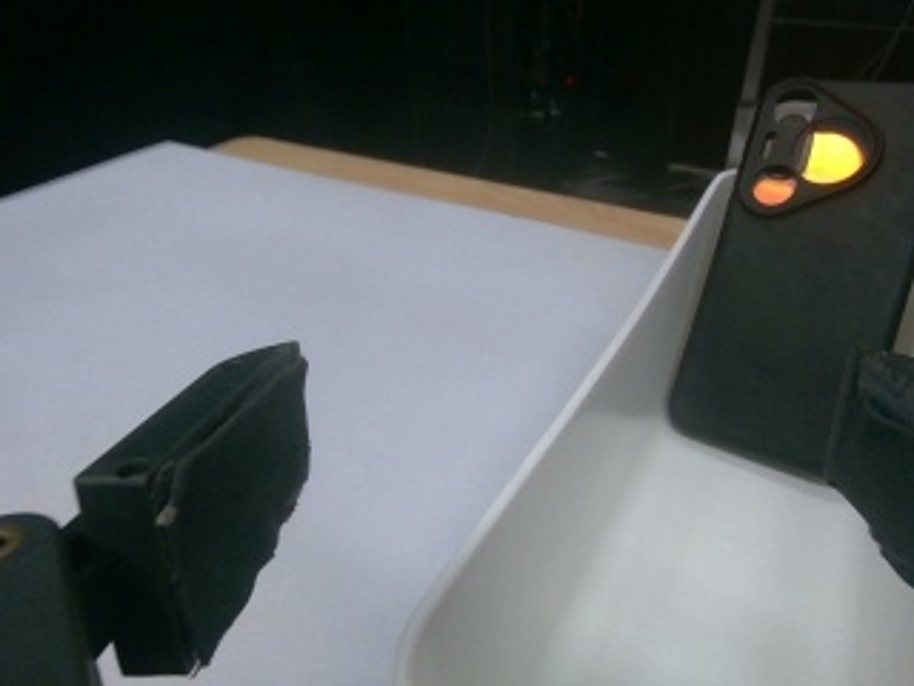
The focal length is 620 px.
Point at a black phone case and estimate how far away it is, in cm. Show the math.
Location: (815, 261)
Edge pixels: (754, 459), (868, 84)
Size in pixels = √((868 - 754)² + (459 - 84)²) = 392 px
True size ≈ 15.9 cm
Distance = focal length × true size / size in pixels = 620 × 15.9 / 392 = 25.1 cm
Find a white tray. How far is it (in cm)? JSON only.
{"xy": [664, 564], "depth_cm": 22.5}
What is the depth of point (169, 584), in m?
0.063
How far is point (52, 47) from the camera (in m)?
1.075
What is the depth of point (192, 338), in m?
0.349
